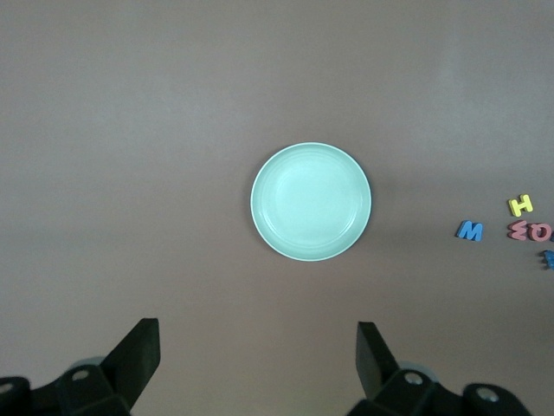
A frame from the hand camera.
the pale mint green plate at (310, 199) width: 7.8in
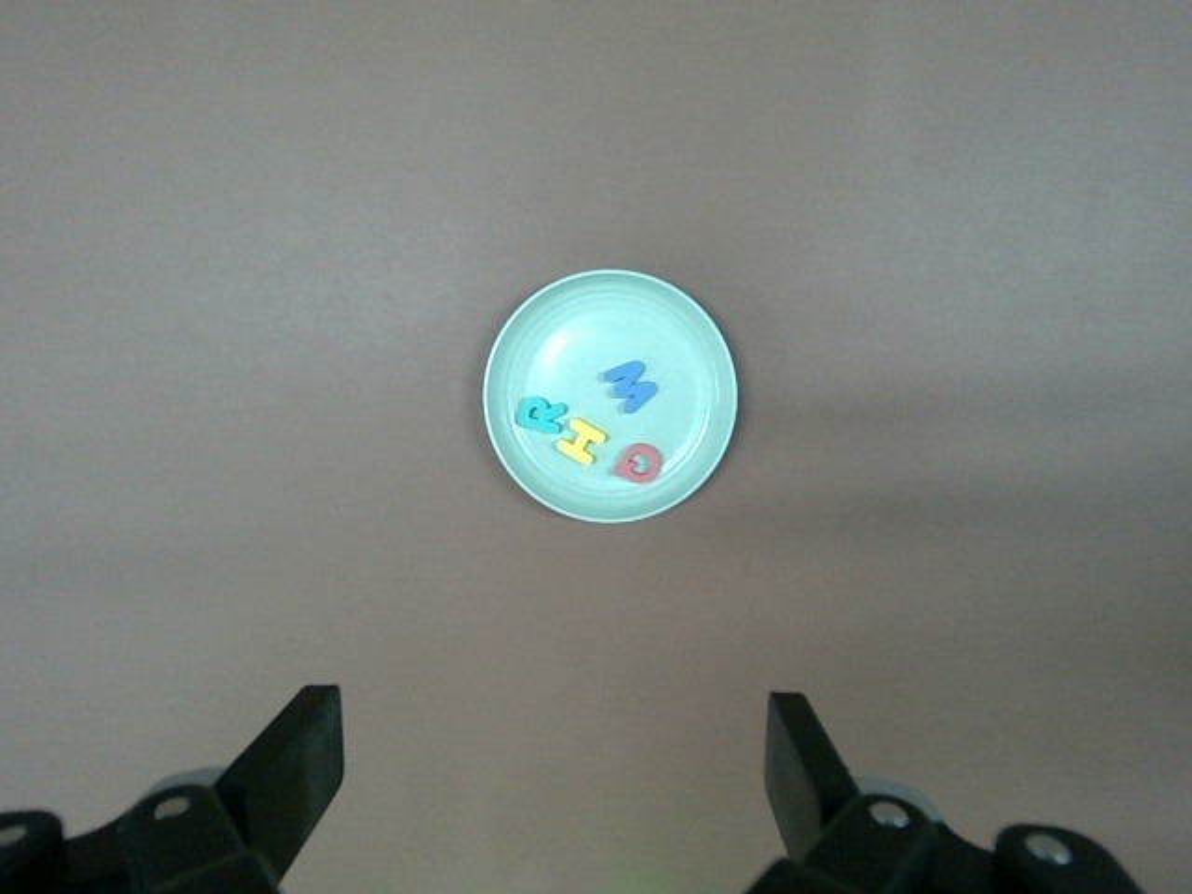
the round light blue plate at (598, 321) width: 7.9in
